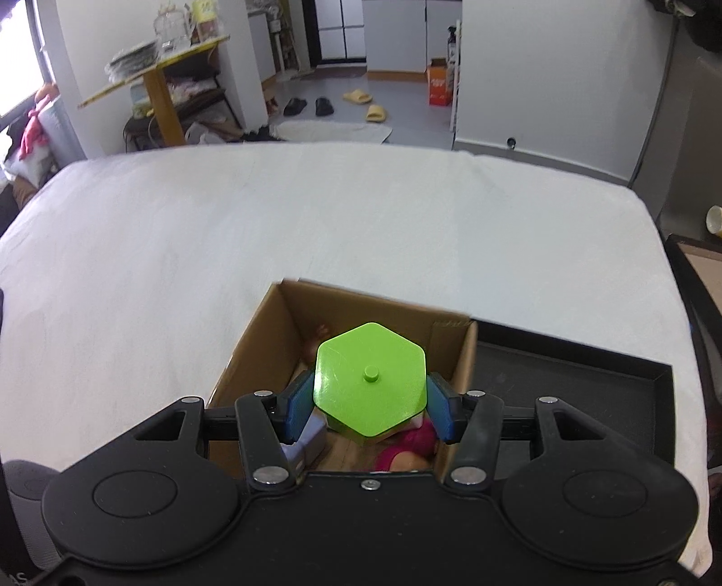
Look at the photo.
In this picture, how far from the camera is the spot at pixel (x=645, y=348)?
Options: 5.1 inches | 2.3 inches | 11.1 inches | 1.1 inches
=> 11.1 inches
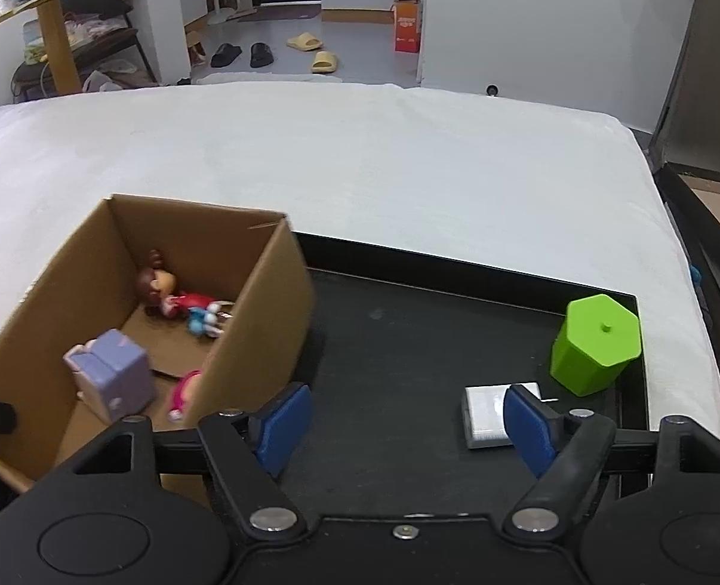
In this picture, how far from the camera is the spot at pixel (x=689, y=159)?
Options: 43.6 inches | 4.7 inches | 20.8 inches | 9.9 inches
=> 20.8 inches
